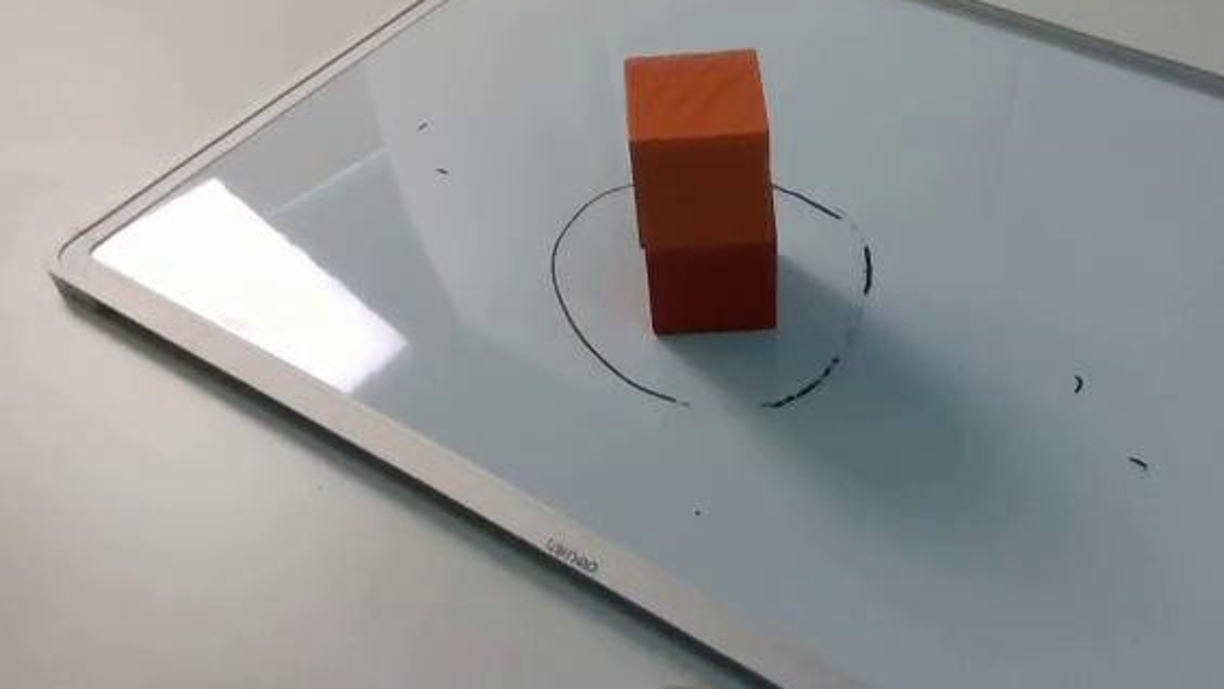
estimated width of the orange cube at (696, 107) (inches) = 1.9
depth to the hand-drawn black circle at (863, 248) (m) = 0.556
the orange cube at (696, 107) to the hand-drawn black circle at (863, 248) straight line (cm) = 12.4
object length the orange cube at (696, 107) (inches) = 4.2
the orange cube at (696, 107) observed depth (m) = 0.460
